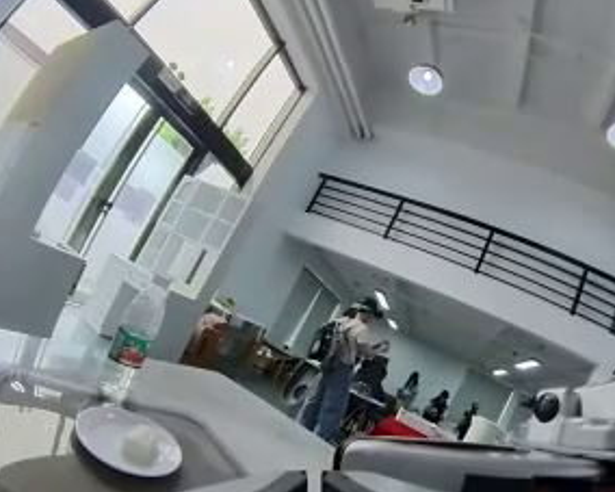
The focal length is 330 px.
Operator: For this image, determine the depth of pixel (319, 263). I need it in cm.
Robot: about 631.9 cm
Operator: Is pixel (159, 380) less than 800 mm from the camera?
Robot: yes
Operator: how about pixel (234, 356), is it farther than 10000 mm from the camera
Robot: no
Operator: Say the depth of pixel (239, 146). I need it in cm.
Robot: about 464.6 cm
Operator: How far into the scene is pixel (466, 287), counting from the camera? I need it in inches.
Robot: about 160.5 in
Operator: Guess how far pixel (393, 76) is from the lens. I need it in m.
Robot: about 5.691 m
